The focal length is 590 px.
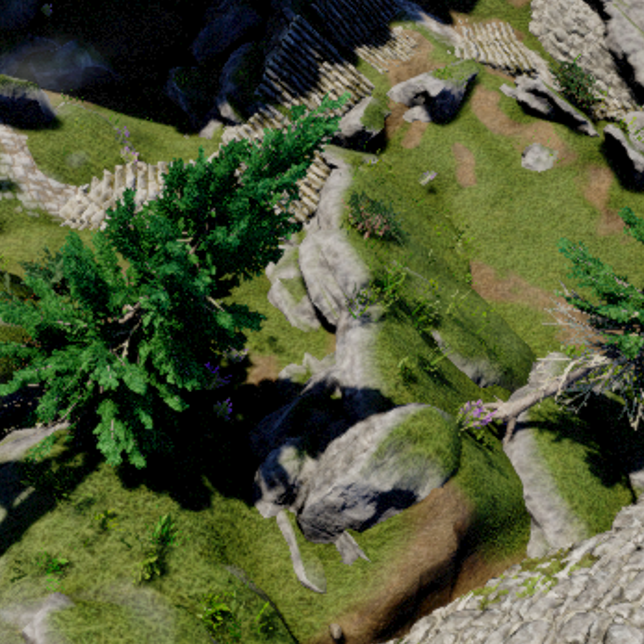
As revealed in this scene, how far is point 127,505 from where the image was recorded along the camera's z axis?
10494 mm

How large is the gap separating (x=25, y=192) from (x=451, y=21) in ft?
69.8

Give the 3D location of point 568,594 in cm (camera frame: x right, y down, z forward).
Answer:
(375, 417, 995)

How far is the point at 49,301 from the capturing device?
10633mm

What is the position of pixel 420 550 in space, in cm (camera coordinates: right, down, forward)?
(164, 390, 1080)

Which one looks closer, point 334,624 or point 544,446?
point 334,624

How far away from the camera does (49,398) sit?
9627 millimetres

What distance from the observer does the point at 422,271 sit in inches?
665

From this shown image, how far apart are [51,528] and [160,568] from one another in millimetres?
1986

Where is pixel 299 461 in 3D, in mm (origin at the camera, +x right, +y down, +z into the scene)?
(-472, 2580, 11407)

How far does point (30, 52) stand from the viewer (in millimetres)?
20434

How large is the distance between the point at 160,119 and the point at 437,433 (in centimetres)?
1668

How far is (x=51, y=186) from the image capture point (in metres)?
16.1

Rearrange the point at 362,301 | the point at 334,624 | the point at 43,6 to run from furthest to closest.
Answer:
the point at 43,6
the point at 362,301
the point at 334,624

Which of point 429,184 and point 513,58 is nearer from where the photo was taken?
point 429,184

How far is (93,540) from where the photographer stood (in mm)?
9952

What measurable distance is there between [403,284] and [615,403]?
585 cm

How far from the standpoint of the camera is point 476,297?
18163 millimetres

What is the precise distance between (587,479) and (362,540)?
526 cm

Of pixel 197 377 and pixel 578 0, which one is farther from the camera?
pixel 578 0

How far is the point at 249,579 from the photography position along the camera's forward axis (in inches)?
405

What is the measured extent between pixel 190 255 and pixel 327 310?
5961 millimetres

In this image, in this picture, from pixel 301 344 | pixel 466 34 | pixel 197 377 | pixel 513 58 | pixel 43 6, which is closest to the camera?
pixel 197 377
